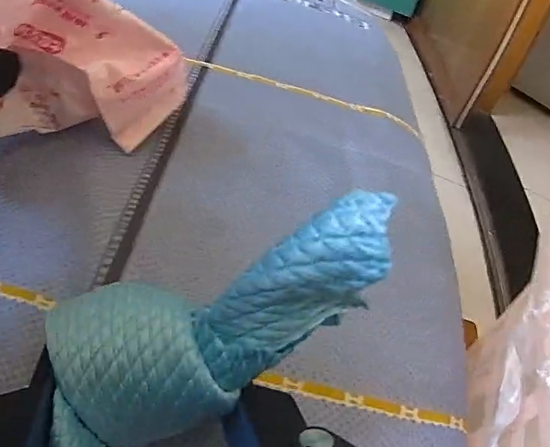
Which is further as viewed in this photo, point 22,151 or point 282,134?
point 282,134

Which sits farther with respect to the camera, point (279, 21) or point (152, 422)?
point (279, 21)

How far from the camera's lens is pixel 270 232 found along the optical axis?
168mm

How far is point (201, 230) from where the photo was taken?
16.0 centimetres

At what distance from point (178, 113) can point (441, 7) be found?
1476mm

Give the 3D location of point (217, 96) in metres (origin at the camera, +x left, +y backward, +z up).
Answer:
(0.026, -0.215, 0.061)

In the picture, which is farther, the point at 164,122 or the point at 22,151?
the point at 164,122

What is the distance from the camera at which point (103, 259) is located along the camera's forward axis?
0.460 ft

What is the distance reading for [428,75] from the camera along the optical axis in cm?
138.2

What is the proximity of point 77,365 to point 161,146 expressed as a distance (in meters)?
0.111

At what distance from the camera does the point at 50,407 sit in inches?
3.52

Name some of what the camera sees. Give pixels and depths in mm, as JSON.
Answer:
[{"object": "knotted blue rag", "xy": [143, 375], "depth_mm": 91}]

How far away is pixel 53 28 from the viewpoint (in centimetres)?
13.7

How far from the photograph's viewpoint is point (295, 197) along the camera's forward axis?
18.3 centimetres

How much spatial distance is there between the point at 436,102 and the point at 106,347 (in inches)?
53.24

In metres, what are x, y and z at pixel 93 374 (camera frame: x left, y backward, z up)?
(0.038, -0.090, -0.033)

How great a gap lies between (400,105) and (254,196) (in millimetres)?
131

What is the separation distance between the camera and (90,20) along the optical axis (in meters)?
0.147
